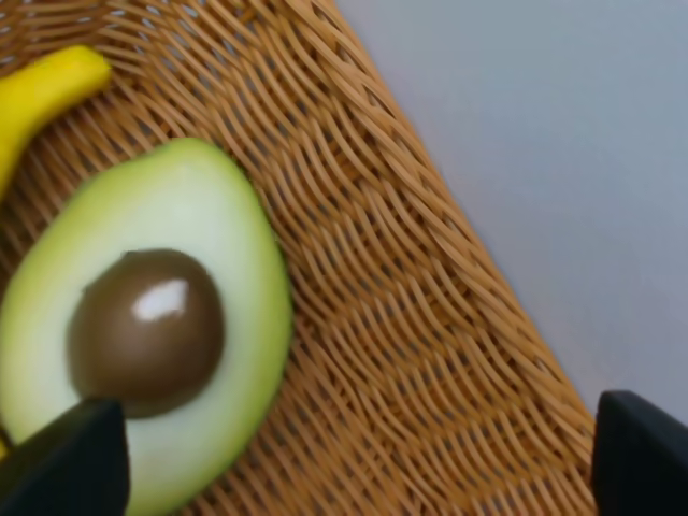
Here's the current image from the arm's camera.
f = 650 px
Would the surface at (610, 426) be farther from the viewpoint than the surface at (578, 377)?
no
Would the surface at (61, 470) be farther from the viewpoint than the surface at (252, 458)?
no
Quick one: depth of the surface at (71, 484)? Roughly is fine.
10 cm
